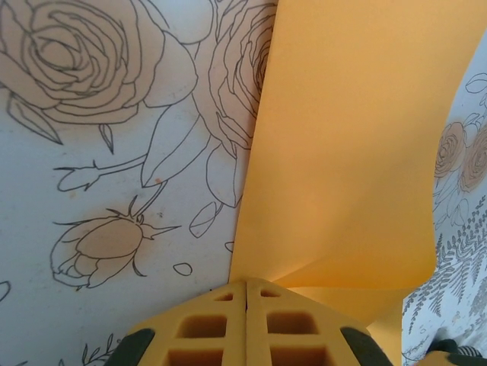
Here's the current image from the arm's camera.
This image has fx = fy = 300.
Prompt: How much does the wrist need to advance for the fingertips to be even with the orange-yellow paper sheet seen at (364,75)?
Response: 24 mm

Prompt: Relative to the hand, does the orange-yellow paper sheet fall on the left or right?
A) left B) right
Response: B

